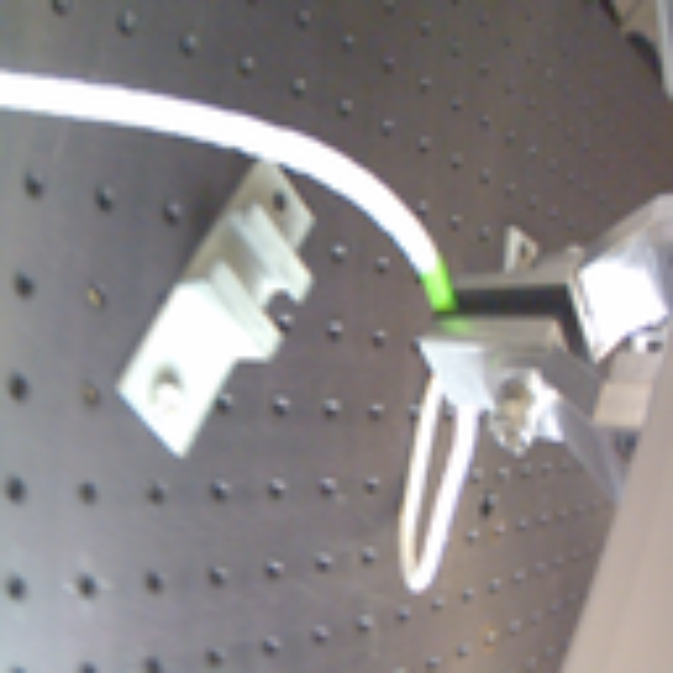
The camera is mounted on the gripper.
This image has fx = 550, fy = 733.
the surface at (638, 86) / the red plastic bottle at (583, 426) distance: no red plastic bottle in view
nearer the camera, the surface at (612, 197) or the surface at (97, 233): the surface at (97, 233)
the surface at (276, 312) range from camera: 215 millimeters
fixture (x, y): (218, 302)
